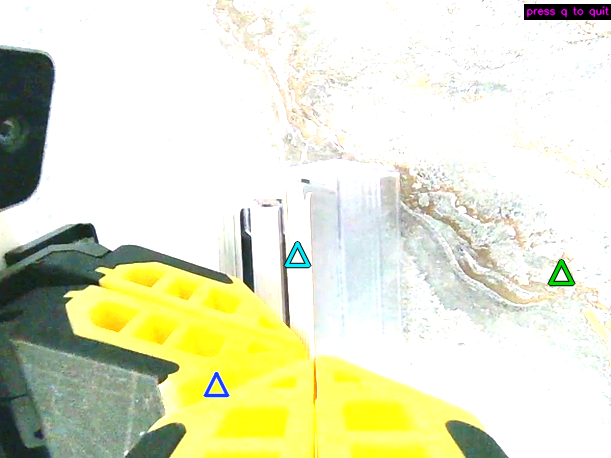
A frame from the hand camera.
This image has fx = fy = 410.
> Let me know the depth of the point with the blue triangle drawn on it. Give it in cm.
9.3 cm
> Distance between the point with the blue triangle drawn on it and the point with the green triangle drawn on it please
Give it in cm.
11.8 cm
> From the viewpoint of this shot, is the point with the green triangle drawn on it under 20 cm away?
yes
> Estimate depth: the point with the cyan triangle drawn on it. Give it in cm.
11.9 cm
